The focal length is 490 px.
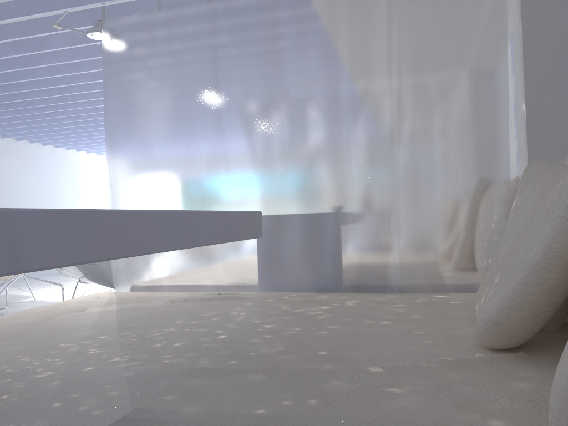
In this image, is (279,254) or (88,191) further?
(88,191)

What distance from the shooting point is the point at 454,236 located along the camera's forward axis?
2162 mm

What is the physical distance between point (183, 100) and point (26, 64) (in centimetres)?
369

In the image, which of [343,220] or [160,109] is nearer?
[343,220]

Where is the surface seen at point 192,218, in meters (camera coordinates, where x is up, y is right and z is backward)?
(-0.01, -0.16, -0.86)

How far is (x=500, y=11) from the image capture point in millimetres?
2086

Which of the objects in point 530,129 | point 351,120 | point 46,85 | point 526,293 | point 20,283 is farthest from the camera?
point 20,283

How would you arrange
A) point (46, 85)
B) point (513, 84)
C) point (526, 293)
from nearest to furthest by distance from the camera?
point (526, 293) → point (513, 84) → point (46, 85)

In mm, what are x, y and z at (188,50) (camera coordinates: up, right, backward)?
(832, -486, -2513)

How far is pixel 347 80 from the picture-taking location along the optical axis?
2.27 meters

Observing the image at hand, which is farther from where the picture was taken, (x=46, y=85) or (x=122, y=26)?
(x=46, y=85)

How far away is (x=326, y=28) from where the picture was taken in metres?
2.29

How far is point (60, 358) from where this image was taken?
1.19 meters

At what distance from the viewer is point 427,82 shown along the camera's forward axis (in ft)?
7.11

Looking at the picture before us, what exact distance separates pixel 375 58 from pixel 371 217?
73 centimetres

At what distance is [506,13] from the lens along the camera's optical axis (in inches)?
82.1

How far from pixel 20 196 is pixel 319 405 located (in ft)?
33.7

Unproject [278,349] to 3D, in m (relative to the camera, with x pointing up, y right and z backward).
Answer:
(-0.34, -0.01, -1.22)

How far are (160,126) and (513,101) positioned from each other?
236 cm

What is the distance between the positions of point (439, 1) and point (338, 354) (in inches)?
67.2

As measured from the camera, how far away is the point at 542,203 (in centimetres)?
118

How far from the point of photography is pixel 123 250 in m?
0.66

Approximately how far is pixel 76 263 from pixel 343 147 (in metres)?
1.84
